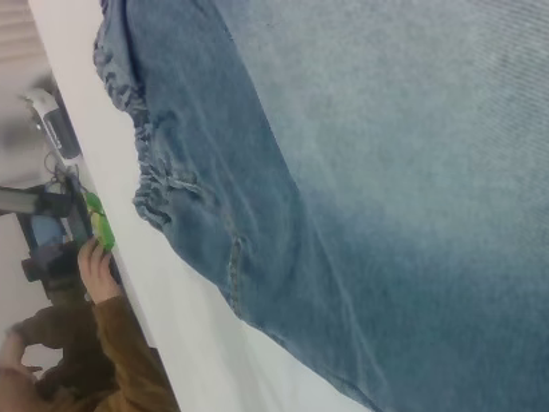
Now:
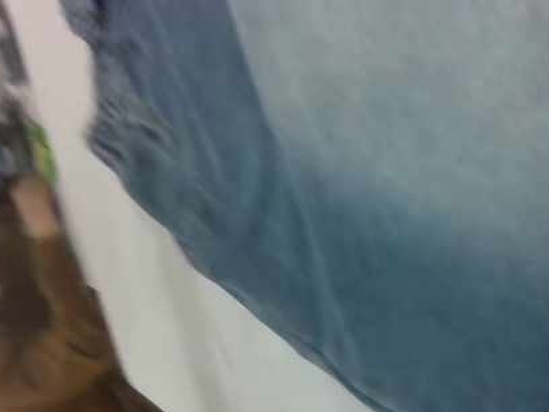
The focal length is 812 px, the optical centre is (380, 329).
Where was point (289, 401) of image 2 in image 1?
out of view
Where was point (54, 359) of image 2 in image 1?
out of view
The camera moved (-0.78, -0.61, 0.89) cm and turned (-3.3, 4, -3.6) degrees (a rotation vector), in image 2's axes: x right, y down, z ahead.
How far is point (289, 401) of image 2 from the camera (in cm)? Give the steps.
Same point in image 1: out of view, so can't triangulate
Estimated depth: about 38.7 cm
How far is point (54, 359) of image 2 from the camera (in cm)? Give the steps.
Same point in image 1: out of view, so can't triangulate
Estimated depth: about 149.4 cm
